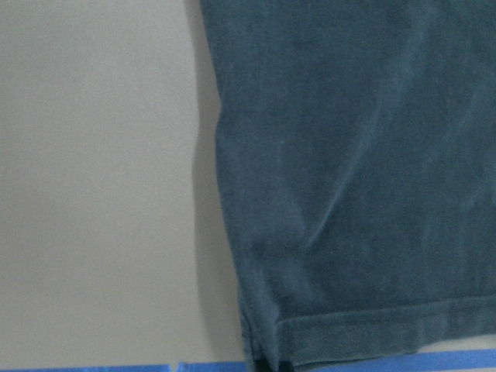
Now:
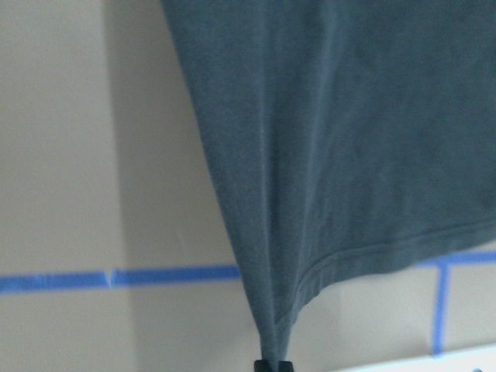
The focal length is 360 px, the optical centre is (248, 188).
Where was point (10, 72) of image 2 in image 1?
[63, 111]
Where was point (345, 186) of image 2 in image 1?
[461, 250]
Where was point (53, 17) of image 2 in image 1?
[115, 46]
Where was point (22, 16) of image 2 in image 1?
[80, 46]
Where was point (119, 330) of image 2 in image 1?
out of view
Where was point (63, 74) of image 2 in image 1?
[123, 113]
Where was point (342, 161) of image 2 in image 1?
[458, 218]
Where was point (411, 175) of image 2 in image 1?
out of view
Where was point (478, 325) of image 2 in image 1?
out of view
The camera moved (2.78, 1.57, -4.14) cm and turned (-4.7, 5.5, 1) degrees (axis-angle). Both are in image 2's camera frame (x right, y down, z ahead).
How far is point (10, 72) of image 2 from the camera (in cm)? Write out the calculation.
Match in image 1: (63, 111)
Lens distortion: small
Corrected for the turn = (63, 111) rotated by (4.7, -5.5, -1) degrees = (10, 78)
Shift in y = 78 - 72 = 6 px, too small to triangulate
Estimated depth ~ 18.3 cm
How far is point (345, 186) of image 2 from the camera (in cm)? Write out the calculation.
Match in image 1: (461, 250)
Lens distortion: small
Corrected for the turn = (461, 250) rotated by (4.7, -5.5, -1) degrees = (416, 214)
Shift in x = 416 - 345 = 71 px
Pixels from centre = 416 - 248 = 168 px
Depth = (focal length * move right - pixels from centre * move ahead) / shift = (360 * 2.78 - 168 * (-4.14)) / 71 = (1000.8 - (-695.52)) / 71 = 1696.32 / 71 = 23.9 cm
